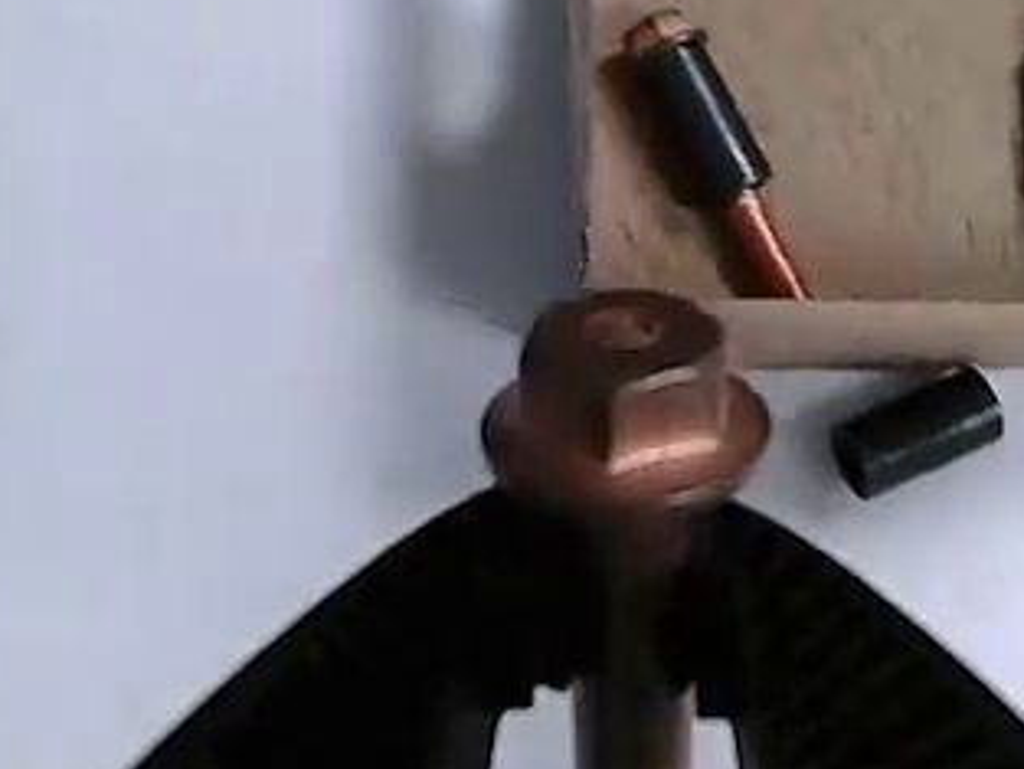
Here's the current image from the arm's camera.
Tell me the actual length of the spare black sleeve. Answer: 1.5 inches
Can you estimate how wide the spare black sleeve actually is? Answer: 0.7 inches
How far back from the lens is the white table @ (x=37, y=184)? Answer: 12.3 inches
what's the real distance the spare black sleeve @ (x=917, y=430) to the white table Answer: 7.6 inches
